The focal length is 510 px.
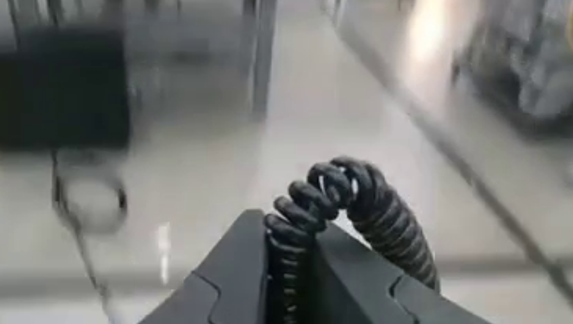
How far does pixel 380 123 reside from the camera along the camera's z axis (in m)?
2.973

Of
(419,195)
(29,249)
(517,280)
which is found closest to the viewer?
(29,249)

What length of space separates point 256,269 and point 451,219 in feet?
7.627

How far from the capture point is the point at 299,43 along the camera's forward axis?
12.855 feet

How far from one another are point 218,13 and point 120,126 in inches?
49.01

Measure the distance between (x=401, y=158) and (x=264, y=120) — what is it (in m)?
0.760

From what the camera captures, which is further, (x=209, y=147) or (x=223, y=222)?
(x=209, y=147)

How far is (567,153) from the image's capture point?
2.895 m

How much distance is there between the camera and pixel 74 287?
5.581 feet

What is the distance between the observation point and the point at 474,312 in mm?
1840

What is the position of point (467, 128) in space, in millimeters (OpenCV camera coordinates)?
(1028, -196, 3024)

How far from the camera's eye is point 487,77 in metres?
3.288

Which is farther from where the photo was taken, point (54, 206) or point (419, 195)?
point (419, 195)

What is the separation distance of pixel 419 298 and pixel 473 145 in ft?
9.689

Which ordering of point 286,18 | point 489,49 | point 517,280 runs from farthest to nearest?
1. point 286,18
2. point 489,49
3. point 517,280

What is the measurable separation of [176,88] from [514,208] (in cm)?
193.4

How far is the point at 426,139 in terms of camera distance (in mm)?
2865

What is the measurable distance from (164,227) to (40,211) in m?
0.518

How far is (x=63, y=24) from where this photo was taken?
2.180 metres

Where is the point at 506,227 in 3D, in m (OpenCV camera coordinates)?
(0.931, 0.277, 2.268)

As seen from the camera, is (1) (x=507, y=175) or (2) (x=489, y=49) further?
(2) (x=489, y=49)

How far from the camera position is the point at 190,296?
68mm

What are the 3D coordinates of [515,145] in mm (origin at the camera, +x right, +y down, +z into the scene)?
(1246, -92, 2903)
